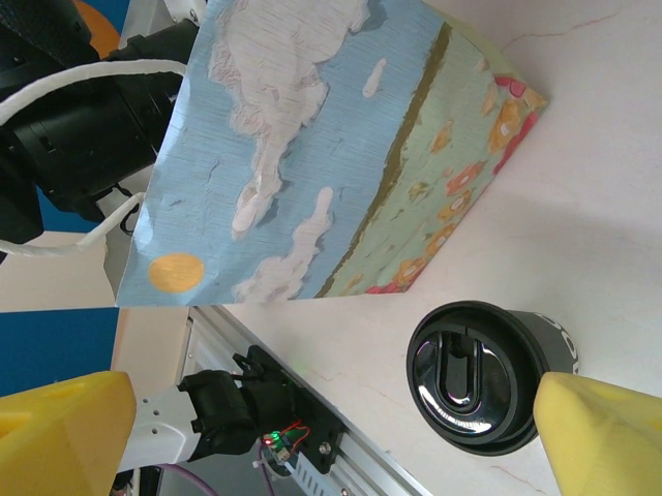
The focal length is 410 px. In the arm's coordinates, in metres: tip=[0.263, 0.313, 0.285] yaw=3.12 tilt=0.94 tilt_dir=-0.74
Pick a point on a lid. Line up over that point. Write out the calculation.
Lid: pixel (472, 372)
Going straight down, the gripper lands at: (612, 323)
Offset right in the picture ≈ -0.043 m
Offset up in the picture ≈ -0.023 m
Picture right, in the arm's axes = (cos(yaw), sin(yaw)) = (cos(3.12), sin(3.12)) = (-1.000, 0.022)
Picture up, in the arm's axes = (-sin(yaw), cos(yaw)) = (-0.022, -1.000)
Move = offset right * picture right + offset up * picture up = -0.043 * (-1.000, 0.022) + (-0.023) * (-0.022, -1.000) = (0.044, 0.022) m
New position = tip + move = (0.263, 0.313) + (0.044, 0.022) = (0.307, 0.335) m
Length of the move = sqrt(0.044^2 + 0.022^2) = 0.049 m
Lined up to begin with (within 0.02 m)? 0.049 >= 0.02, so no
